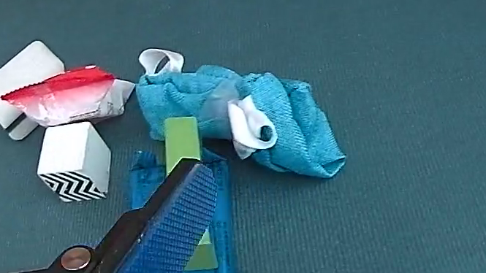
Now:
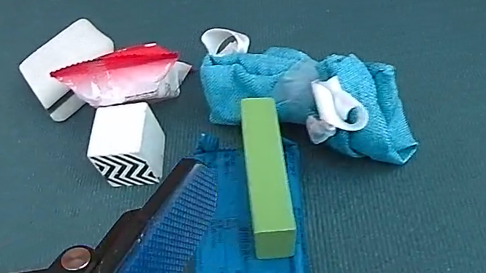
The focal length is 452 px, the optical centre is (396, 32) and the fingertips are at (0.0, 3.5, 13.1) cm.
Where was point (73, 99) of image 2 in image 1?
[27, 119]
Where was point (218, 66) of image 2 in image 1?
[153, 86]
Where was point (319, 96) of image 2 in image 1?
[233, 116]
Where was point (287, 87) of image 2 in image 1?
[214, 104]
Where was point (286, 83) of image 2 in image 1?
[214, 101]
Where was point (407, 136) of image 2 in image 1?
[334, 149]
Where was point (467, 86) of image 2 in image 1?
[402, 97]
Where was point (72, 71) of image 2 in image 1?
[21, 95]
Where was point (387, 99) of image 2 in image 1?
[304, 116]
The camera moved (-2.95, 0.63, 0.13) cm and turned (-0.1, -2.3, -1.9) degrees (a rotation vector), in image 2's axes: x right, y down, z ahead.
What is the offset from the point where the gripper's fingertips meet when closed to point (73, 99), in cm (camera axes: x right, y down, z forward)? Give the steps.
Same point in image 1: (27, 119)
Lens distortion: too large to triangulate
Estimated depth ≈ 21.4 cm
Right of the camera ≈ -19.0 cm
Down from the camera ≈ 3.9 cm
Offset = (right, down, depth) − fingertips = (-19.0, 3.9, 21.4) − (0.0, 3.5, 13.1) = (-19.0, 0.4, 8.3) cm
Between the fingers? no
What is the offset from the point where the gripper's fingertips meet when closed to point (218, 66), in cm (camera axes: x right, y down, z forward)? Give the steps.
Same point in image 1: (153, 86)
Lens distortion: too large to triangulate
Estimated depth ≈ 20.7 cm
Right of the camera ≈ -8.6 cm
Down from the camera ≈ 1.6 cm
Offset = (right, down, depth) − fingertips = (-8.6, 1.6, 20.7) − (0.0, 3.5, 13.1) = (-8.6, -1.9, 7.6) cm
Between the fingers? no
